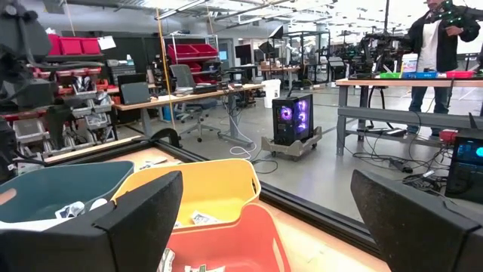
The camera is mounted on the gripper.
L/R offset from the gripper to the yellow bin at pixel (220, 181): 0.05 meters left
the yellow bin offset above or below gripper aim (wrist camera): 0.18 meters down
